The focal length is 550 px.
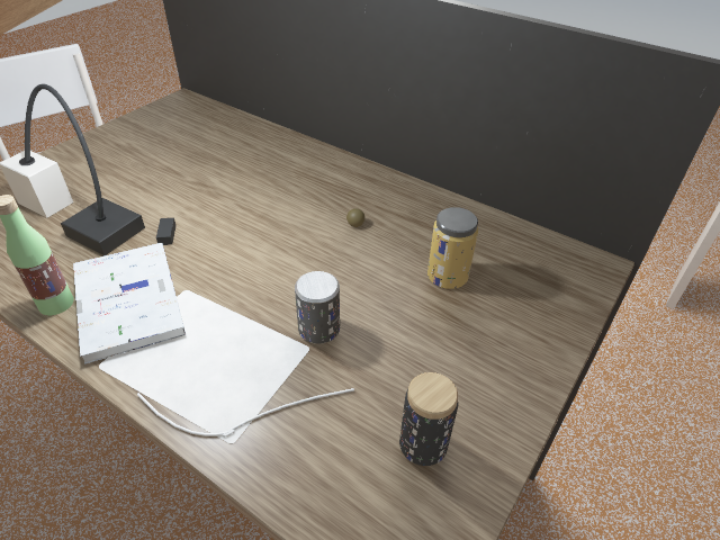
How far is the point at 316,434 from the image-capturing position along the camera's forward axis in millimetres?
820

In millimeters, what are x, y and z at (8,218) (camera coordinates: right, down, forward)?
(-550, -80, 857)

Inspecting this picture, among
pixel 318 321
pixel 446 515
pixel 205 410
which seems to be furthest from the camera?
pixel 318 321

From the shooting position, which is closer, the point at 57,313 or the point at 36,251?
the point at 36,251

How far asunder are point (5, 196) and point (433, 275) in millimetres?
732

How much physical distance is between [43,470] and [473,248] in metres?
1.583

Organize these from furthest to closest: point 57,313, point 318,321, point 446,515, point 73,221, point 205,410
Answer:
1. point 73,221
2. point 57,313
3. point 318,321
4. point 205,410
5. point 446,515

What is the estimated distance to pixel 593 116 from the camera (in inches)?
39.63

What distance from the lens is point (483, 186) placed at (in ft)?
4.049

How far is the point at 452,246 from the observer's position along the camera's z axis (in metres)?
0.976

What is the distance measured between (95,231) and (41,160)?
221 millimetres

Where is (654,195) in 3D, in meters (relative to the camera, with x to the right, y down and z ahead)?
(0.549, -0.140, 1.022)

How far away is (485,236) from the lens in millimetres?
1173

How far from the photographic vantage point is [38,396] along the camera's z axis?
194.8 cm

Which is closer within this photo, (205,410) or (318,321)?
(205,410)

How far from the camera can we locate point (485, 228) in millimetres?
1193

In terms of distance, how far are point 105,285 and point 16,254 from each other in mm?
159

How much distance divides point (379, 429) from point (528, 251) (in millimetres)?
527

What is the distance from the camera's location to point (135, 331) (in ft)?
3.057

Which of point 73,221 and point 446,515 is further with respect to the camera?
point 73,221

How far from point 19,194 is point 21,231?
38.3cm

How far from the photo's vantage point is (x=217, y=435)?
2.665 feet

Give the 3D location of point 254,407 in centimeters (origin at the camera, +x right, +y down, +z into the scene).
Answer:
(-16.3, 21.4, 85.1)
